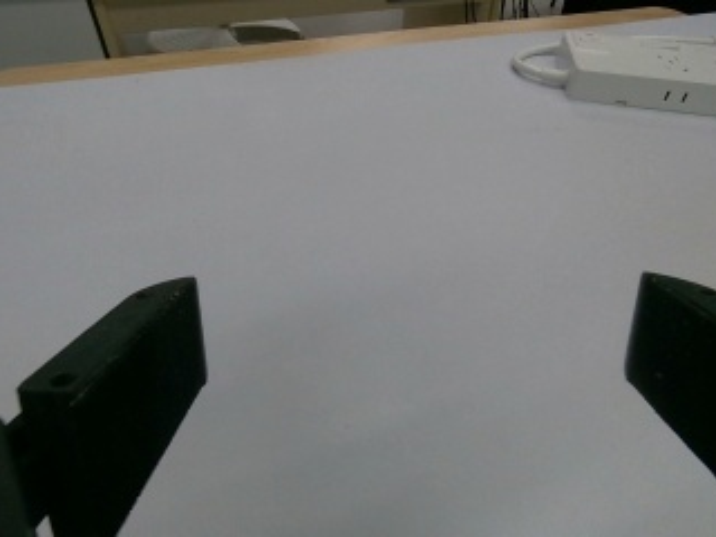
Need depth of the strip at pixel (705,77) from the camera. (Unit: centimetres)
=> 35.8
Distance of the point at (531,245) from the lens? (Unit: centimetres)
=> 25.0
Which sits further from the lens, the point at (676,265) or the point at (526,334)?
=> point at (676,265)
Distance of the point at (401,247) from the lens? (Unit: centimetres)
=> 24.6
